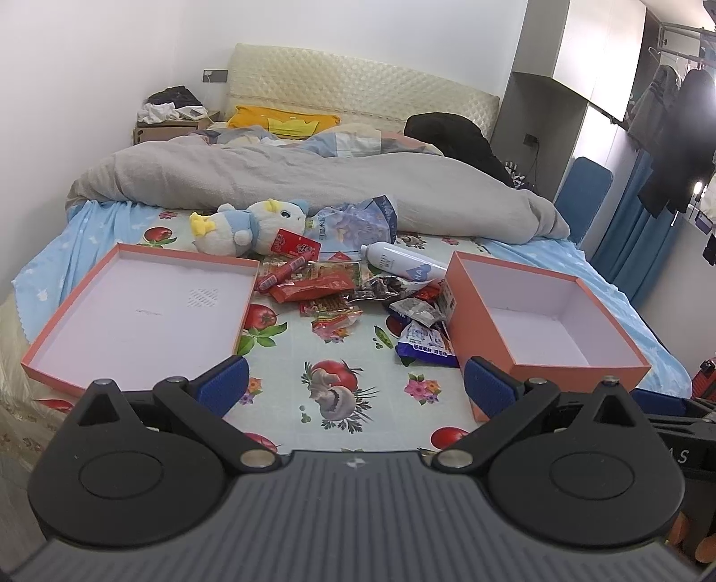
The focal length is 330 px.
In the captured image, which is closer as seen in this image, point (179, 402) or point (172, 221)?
point (179, 402)

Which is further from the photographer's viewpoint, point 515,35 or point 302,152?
point 515,35

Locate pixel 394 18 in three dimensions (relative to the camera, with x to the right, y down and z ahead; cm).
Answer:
(24.0, -170.5, 167.7)

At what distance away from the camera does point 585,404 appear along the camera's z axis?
0.236ft

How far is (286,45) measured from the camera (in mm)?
1732

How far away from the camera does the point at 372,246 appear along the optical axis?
0.715 metres

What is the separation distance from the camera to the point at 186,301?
0.508 meters

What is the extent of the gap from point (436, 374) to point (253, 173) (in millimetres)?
688

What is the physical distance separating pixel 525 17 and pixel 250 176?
2.294m

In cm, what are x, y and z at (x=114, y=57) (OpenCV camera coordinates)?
(-117.6, -108.2, 100.9)

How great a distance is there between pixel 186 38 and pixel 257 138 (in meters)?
1.308

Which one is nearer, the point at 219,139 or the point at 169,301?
the point at 169,301

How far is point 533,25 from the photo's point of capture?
1515 mm

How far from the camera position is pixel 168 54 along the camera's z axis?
1.573m

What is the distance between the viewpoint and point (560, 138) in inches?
72.71

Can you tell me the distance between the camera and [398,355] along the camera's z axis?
0.519m

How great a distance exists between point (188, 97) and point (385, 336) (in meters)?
2.088

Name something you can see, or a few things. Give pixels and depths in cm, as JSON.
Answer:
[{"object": "shallow lid", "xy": [134, 309], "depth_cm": 45.8}, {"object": "bed", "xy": [90, 215], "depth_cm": 65.0}]
